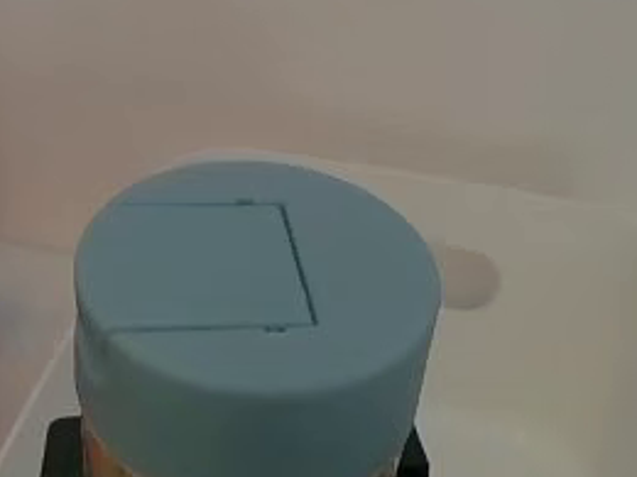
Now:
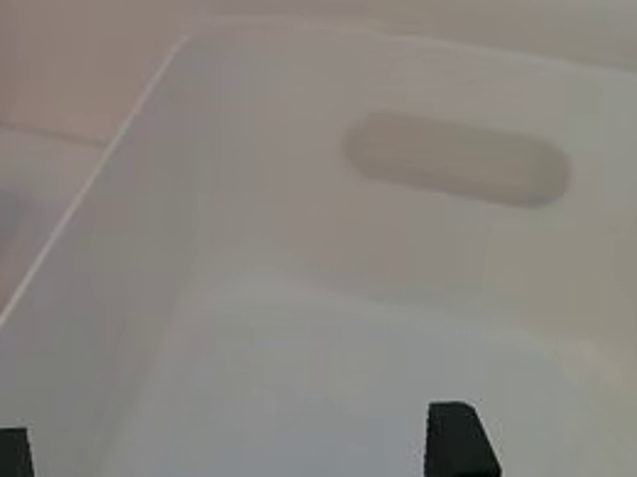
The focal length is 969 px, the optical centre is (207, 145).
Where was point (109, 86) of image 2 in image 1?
[95, 204]
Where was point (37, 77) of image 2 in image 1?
[30, 195]
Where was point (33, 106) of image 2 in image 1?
[25, 222]
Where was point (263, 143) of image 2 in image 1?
hidden
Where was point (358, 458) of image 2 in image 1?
out of view
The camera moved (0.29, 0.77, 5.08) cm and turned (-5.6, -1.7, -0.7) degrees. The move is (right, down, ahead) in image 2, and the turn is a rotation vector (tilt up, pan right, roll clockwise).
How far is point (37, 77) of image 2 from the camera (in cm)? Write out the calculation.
In image 1: (30, 195)
Lens distortion: small
Without the rotation = (30, 195) rotated by (5.6, 1.7, 0.7) degrees = (60, 98)
Disparity in x = 60 - 37 = 23 px
Pixels from centre = 60 - 207 = -147 px
Depth = (focal length * move right - pixels from centre * move ahead) / disparity = (969 * 0.29 - (-147) * 5.08) / 23 = (281.01 - (-746.76)) / 23 = 1027.77 / 23 = 44.7 cm
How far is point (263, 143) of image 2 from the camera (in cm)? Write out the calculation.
In image 1: hidden, so can't triangulate
Depth ~ 34.4 cm
